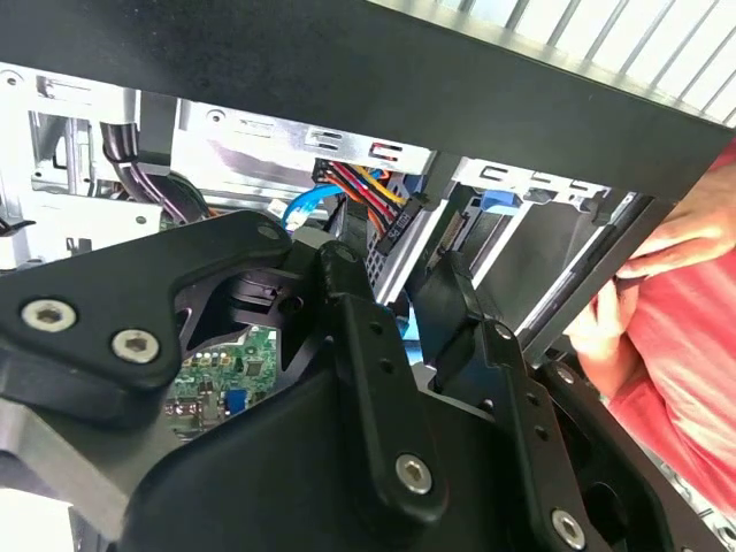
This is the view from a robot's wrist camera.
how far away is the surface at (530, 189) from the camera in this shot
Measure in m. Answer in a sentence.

The camera is separated from the surface at (530, 189) by 0.208 meters.

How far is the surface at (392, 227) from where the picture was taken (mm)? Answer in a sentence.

The surface at (392, 227) is at a depth of 164 millimeters.

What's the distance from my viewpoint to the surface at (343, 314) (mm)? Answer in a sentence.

The camera is separated from the surface at (343, 314) by 93 millimeters.

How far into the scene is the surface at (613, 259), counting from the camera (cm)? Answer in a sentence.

The distance between the lens and the surface at (613, 259) is 23.0 centimeters.

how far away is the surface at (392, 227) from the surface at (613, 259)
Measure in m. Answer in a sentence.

distance from the surface at (613, 259) to the surface at (392, 227) is roughly 0.134 meters

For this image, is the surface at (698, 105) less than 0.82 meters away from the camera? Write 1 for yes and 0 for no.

1

